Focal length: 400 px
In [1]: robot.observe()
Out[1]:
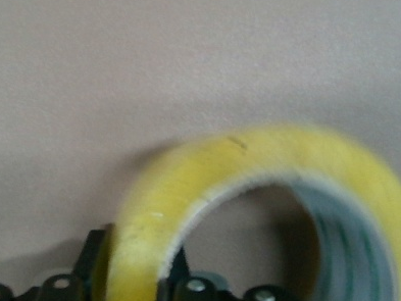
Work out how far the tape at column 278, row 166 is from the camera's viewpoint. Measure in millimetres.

131

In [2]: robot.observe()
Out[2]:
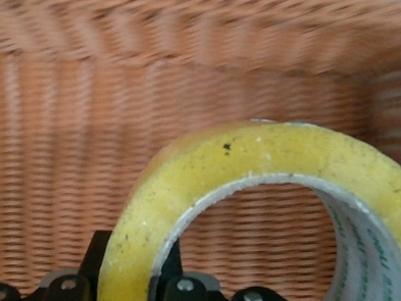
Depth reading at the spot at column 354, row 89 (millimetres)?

259

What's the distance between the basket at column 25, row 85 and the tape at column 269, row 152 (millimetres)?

190

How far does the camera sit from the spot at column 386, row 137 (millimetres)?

248

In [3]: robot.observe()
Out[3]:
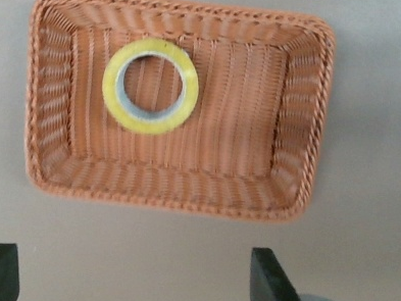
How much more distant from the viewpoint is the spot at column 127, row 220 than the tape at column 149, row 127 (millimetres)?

80

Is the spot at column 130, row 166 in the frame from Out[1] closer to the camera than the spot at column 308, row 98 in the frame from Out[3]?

Yes

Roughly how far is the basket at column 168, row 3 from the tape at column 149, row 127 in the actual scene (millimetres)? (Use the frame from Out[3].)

143

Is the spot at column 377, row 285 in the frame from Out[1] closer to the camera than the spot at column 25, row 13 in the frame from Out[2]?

Yes

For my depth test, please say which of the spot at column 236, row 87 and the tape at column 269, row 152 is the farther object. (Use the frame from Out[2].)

spot at column 236, row 87

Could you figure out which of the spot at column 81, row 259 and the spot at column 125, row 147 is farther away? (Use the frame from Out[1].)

spot at column 125, row 147

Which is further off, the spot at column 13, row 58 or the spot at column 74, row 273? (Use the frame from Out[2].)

spot at column 13, row 58

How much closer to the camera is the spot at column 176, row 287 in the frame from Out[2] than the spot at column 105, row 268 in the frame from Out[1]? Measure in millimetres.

24

